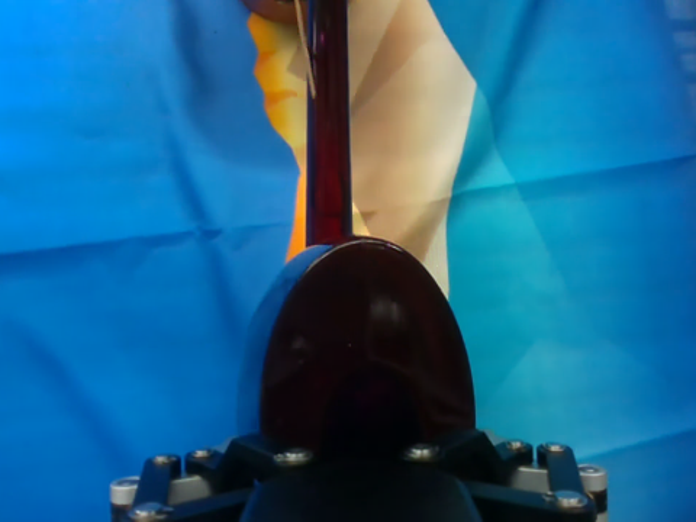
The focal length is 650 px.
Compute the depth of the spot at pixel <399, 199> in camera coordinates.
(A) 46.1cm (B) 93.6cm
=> A
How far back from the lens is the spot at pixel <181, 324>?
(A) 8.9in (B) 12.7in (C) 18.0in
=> C
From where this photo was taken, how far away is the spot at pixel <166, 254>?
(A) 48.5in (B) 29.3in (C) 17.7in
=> C
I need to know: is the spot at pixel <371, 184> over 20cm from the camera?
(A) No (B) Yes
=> B
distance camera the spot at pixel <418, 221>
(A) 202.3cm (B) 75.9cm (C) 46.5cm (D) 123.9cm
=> C
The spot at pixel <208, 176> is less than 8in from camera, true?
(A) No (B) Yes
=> A
